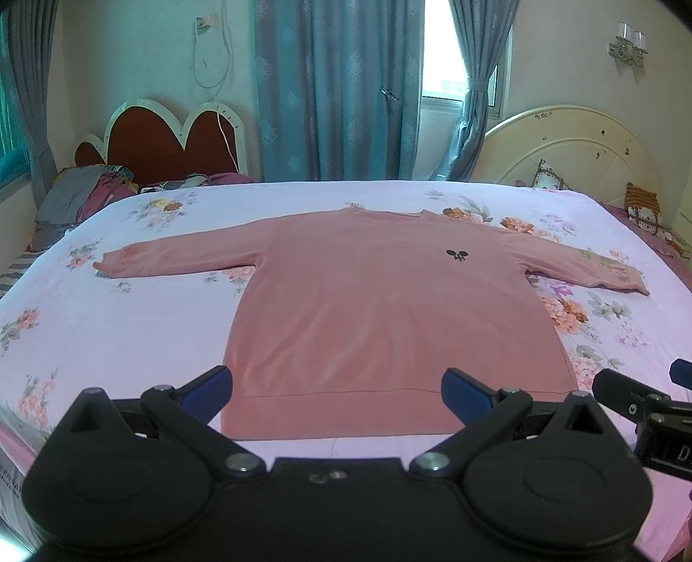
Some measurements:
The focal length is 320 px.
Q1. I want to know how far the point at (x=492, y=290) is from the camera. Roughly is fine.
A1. approx. 52 cm

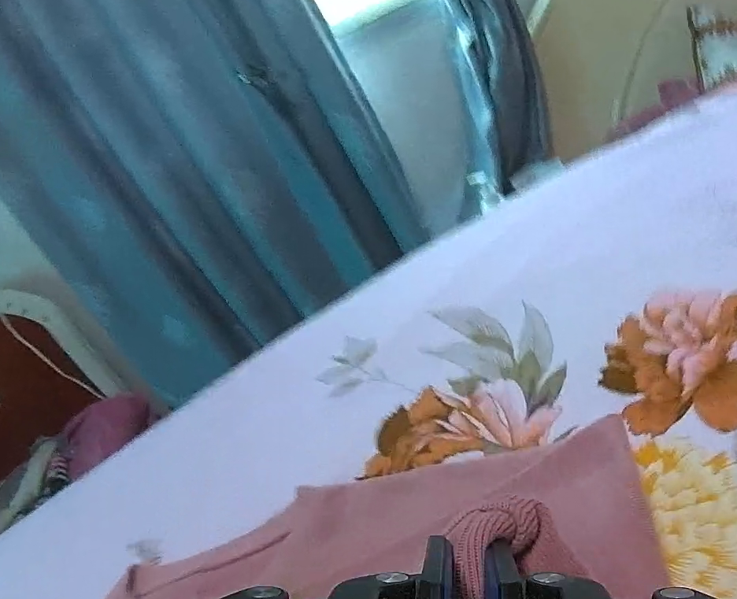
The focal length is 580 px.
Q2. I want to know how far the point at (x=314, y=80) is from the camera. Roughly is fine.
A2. approx. 117 cm

